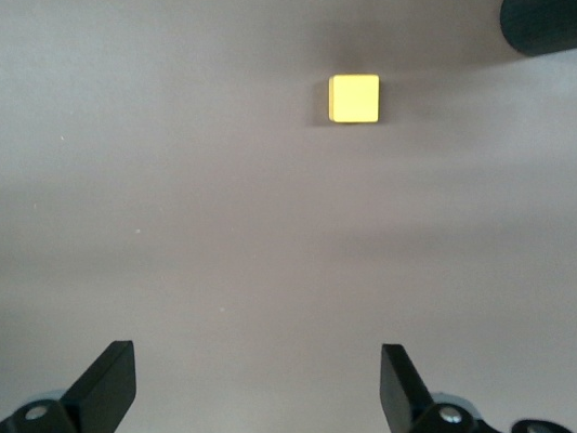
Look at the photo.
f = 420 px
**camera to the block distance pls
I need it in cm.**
The range from the camera to the block is 45.1 centimetres.

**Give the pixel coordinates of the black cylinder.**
column 569, row 12

